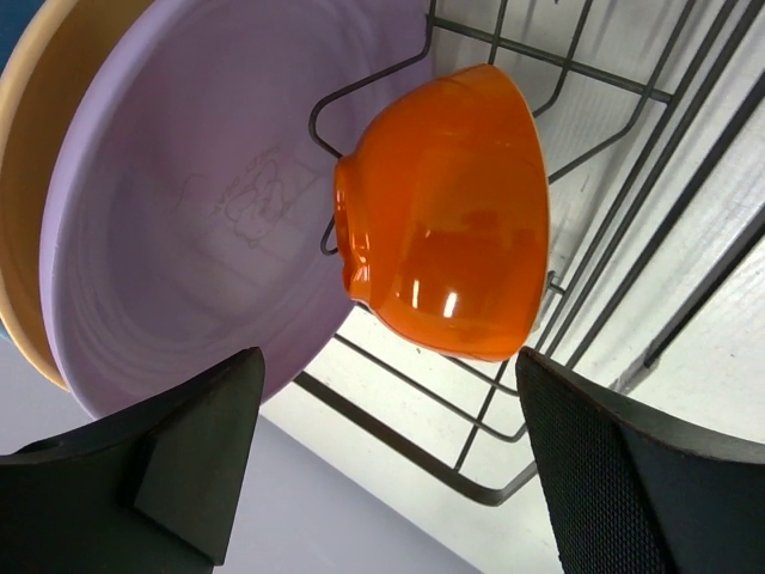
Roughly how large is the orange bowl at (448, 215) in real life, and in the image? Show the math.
Physical size: about 9.8 cm
Edge pixels: (440, 78), (440, 352)
Size in the image = 352 - 78 = 274 px
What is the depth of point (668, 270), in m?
0.230
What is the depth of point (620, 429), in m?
0.082
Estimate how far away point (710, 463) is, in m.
0.059
